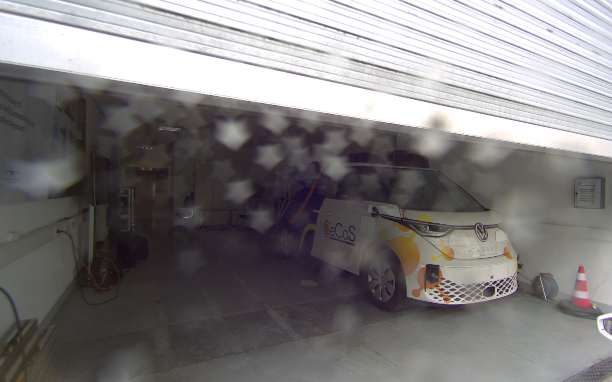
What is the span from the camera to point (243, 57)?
43.0 inches

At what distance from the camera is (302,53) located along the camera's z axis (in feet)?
3.54

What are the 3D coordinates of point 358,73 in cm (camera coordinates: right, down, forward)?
(17, -40, 108)

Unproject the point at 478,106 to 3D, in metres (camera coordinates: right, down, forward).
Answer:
(0.76, -0.37, 1.40)

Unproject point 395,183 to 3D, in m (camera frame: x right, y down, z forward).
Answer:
(1.07, -0.12, 3.86)

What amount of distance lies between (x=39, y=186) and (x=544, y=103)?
13.6 feet

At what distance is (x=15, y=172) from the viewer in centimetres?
243

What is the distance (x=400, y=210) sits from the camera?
12.2 ft

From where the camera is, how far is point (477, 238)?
12.1 feet

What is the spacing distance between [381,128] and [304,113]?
1.07ft

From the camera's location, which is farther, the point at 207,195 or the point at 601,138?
the point at 207,195

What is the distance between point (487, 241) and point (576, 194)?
5.03 ft

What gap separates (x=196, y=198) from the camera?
36.8ft

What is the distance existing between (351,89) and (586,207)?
15.2 ft

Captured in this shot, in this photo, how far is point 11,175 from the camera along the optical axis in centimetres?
239

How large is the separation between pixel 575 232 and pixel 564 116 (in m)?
3.24

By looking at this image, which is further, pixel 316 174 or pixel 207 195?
pixel 207 195

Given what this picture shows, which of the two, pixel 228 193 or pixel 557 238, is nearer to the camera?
pixel 557 238

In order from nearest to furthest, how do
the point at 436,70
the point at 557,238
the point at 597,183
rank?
the point at 436,70 < the point at 597,183 < the point at 557,238

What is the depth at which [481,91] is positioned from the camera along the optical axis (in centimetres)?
140

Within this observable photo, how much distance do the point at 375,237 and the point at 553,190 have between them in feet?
9.11

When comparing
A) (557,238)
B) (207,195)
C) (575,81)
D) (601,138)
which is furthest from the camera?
(207,195)

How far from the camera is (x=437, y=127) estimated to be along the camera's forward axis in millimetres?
1265
